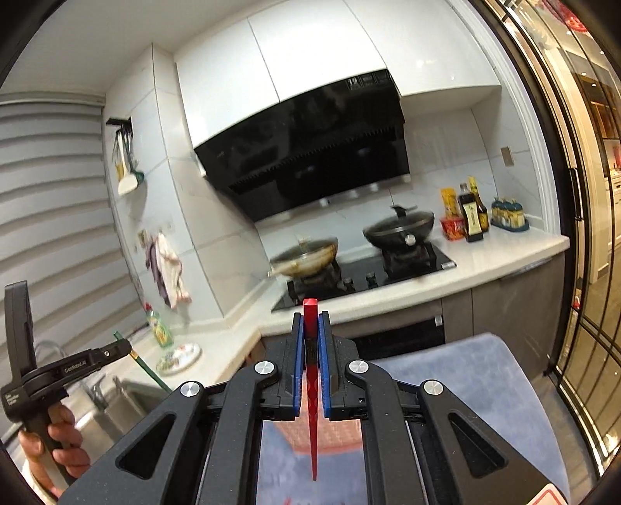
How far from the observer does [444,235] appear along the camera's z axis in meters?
1.109

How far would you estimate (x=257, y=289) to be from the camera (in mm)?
1218

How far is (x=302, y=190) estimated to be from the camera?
1.186 meters

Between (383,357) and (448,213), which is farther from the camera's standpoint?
(448,213)

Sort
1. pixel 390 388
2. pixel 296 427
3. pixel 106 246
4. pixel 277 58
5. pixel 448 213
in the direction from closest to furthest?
pixel 390 388 < pixel 296 427 < pixel 277 58 < pixel 106 246 < pixel 448 213

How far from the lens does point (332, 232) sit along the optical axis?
1327 mm

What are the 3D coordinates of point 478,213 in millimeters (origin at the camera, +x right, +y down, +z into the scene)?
(739, -213, 870)

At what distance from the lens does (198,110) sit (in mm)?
877

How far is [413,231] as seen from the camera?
2.772 feet

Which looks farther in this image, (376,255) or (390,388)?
(376,255)

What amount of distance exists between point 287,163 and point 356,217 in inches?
18.99

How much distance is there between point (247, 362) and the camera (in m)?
0.763

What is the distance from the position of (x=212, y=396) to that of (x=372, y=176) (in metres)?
1.193

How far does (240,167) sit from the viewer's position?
3.207 feet

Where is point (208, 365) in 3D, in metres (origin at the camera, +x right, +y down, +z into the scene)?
(-0.337, 0.339, 0.680)

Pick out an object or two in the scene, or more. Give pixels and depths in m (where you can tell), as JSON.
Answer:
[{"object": "blue-grey mat", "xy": [466, 373], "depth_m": 0.393}, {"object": "red chopstick", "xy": [311, 408]}, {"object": "pink basket", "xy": [330, 435], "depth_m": 0.333}]

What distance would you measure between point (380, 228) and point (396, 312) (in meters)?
0.356

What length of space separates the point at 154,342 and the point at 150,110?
1100mm
